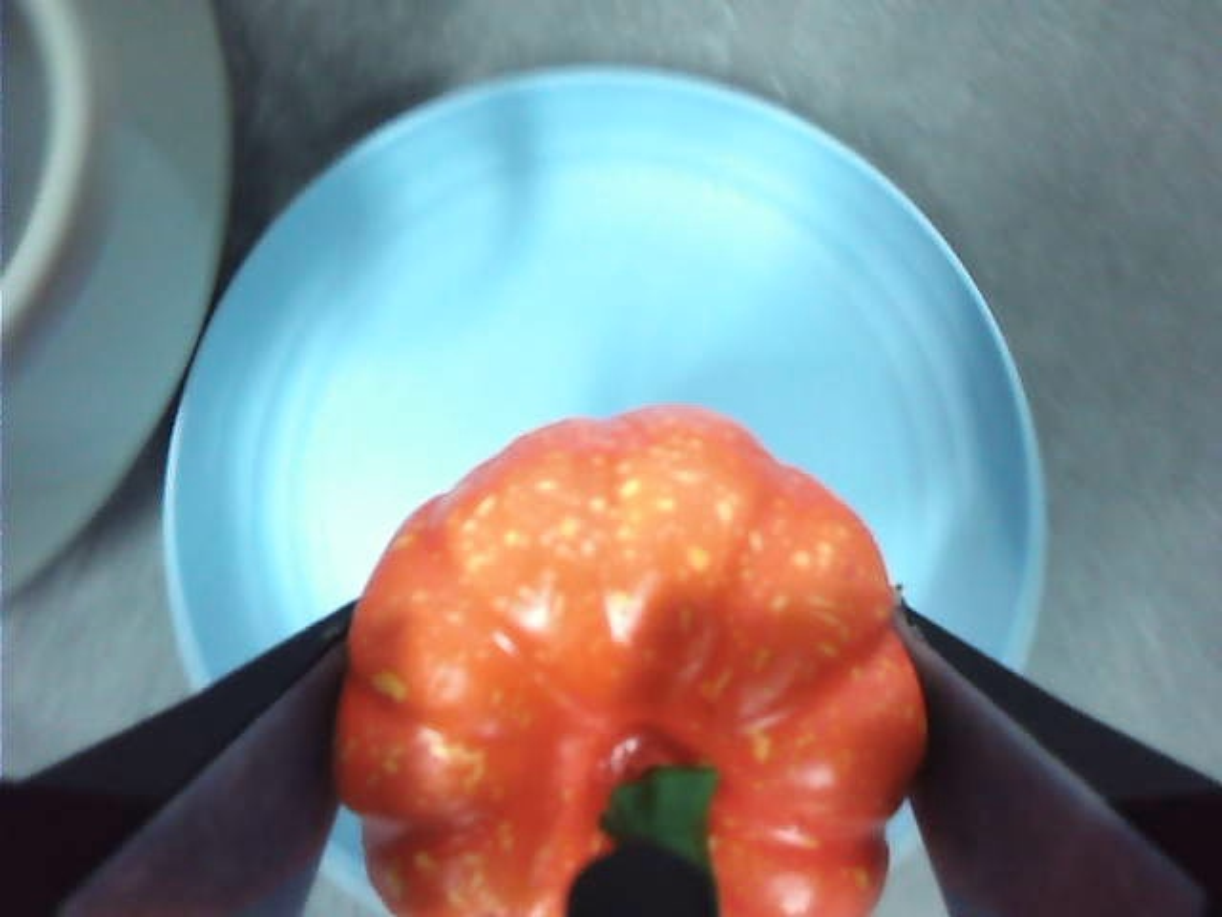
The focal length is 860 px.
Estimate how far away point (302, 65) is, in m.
0.234
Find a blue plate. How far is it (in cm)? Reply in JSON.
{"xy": [558, 243], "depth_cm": 22.6}
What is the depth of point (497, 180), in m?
0.220
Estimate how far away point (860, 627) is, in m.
0.103
